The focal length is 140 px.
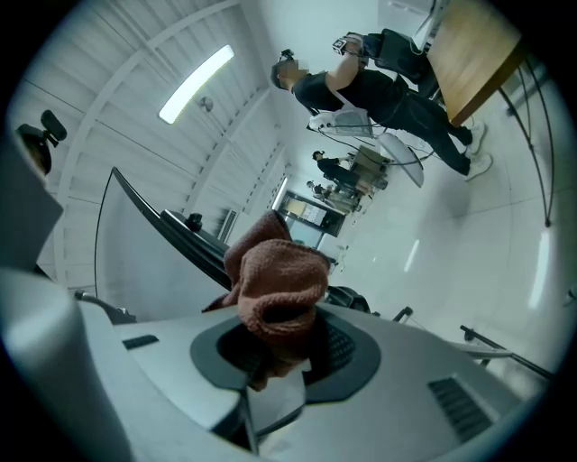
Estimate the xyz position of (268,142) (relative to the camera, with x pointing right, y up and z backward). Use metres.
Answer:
(-0.410, 2.142, -2.973)

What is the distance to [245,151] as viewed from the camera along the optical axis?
8.096 feet

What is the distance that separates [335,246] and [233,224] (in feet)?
8.365

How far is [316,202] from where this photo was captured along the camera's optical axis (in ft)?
15.024

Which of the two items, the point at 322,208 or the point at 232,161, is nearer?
the point at 232,161

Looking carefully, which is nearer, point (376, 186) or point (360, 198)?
point (376, 186)

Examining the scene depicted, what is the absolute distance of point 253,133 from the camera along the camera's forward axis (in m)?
2.393

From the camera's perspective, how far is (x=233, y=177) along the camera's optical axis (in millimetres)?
2532

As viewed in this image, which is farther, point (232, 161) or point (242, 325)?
point (232, 161)

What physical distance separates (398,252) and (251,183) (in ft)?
10.554

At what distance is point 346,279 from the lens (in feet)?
7.233

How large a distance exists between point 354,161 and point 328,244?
2.101m

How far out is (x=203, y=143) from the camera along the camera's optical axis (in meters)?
1.579

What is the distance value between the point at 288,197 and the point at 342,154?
7.582 ft

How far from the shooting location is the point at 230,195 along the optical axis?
271.0 cm

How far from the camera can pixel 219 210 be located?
2.619 m

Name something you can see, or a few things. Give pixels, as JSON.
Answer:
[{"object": "rust-brown cloth", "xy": [275, 275]}]

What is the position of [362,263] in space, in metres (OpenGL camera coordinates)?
(1.202, -0.532, -1.892)
